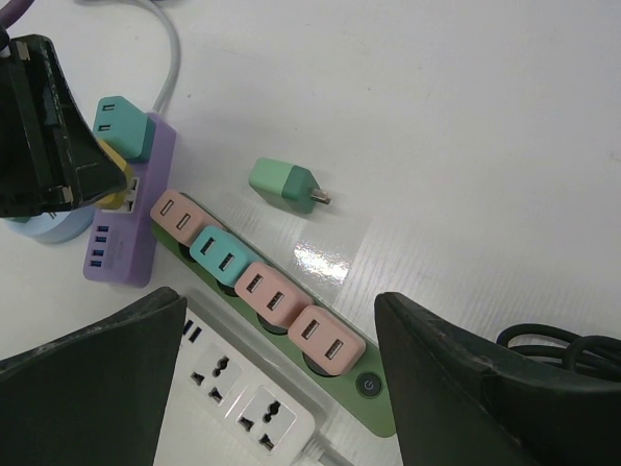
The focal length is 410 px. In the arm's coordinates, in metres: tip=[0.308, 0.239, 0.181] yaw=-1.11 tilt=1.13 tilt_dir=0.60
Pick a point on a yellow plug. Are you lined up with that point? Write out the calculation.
Yellow plug: pixel (113, 200)
Where the gripper would land if it went straight down: (328, 317)
Offset right in the picture ≈ -0.174 m
Offset up in the picture ≈ 0.095 m
Picture right, in the arm's axes = (cos(yaw), sin(yaw)) = (cos(-1.11), sin(-1.11)) = (0.445, -0.896)
Picture up, in the arm's axes = (-sin(yaw), cos(yaw)) = (0.896, 0.445)
Move = offset right · picture right + offset up · picture up = -0.174 · (0.445, -0.896) + 0.095 · (0.896, 0.445) = (0.008, 0.198) m
Goal = tip + move = (0.308, 0.239) + (0.008, 0.198) = (0.316, 0.437) m
Distance to move = √(0.008² + 0.198²) = 0.198 m
Lined up (within 0.02 m)? 0.198 ≥ 0.02, so no
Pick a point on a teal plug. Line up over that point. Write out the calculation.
Teal plug: pixel (286, 185)
Where the gripper would land if it went straight down: (328, 317)
Offset right in the picture ≈ -0.036 m
Offset up in the picture ≈ 0.101 m
Picture right, in the arm's axes = (cos(yaw), sin(yaw)) = (cos(-1.11), sin(-1.11)) = (0.445, -0.896)
Picture up, in the arm's axes = (-sin(yaw), cos(yaw)) = (0.896, 0.445)
Move = offset right · picture right + offset up · picture up = -0.036 · (0.445, -0.896) + 0.101 · (0.896, 0.445) = (0.074, 0.077) m
Goal = tip + move = (0.308, 0.239) + (0.074, 0.077) = (0.382, 0.316) m
Distance to move = √(0.074² + 0.077²) = 0.107 m
Lined up before the move (within 0.02 m)? 0.107 ≥ 0.02, so no
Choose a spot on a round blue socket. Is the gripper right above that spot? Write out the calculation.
Round blue socket: pixel (50, 228)
Where the gripper would land if it went straight down: (328, 317)
Offset right in the picture ≈ -0.269 m
Offset up in the picture ≈ 0.089 m
Picture right, in the arm's axes = (cos(yaw), sin(yaw)) = (cos(-1.11), sin(-1.11)) = (0.445, -0.896)
Picture up, in the arm's axes = (-sin(yaw), cos(yaw)) = (0.896, 0.445)
Move = offset right · picture right + offset up · picture up = -0.269 · (0.445, -0.896) + 0.089 · (0.896, 0.445) = (-0.040, 0.281) m
Goal = tip + move = (0.308, 0.239) + (-0.040, 0.281) = (0.268, 0.520) m
Distance to move = √((-0.040)² + 0.281²) = 0.284 m
Lined up (within 0.02 m)? 0.284 ≥ 0.02, so no
